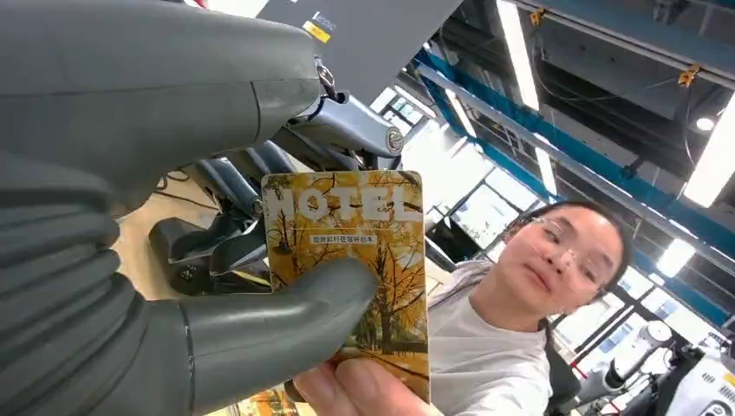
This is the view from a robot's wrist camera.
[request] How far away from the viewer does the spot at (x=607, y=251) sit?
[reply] 54.5cm
